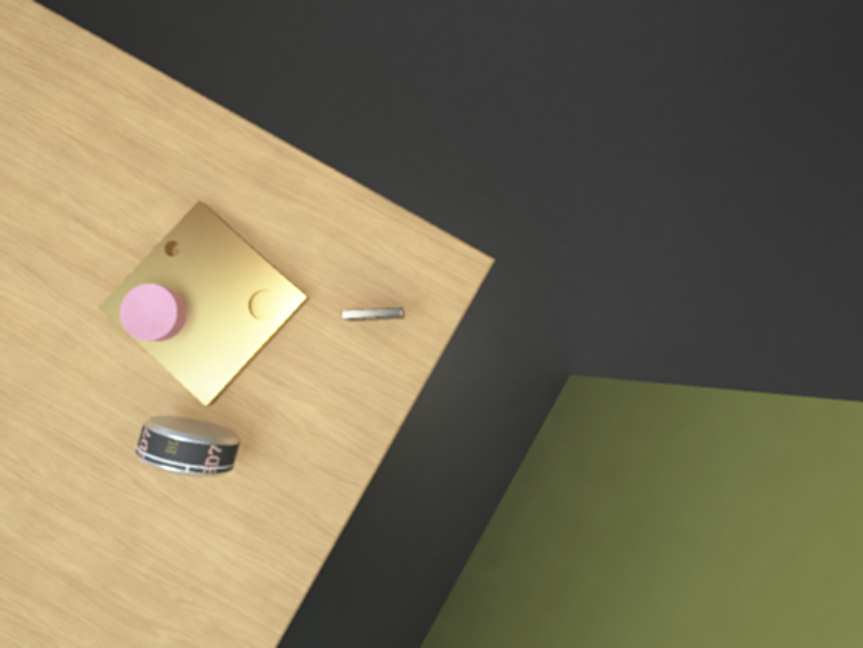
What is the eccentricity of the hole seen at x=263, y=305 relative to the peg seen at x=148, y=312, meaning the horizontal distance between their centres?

10.1 cm

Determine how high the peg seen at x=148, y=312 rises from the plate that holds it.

2.3 cm

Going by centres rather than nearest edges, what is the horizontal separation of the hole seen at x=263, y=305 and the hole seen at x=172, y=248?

10.5 cm

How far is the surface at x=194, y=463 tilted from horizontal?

30°

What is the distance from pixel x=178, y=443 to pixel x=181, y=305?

13.6 cm

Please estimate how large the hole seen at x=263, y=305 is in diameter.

3.0 cm

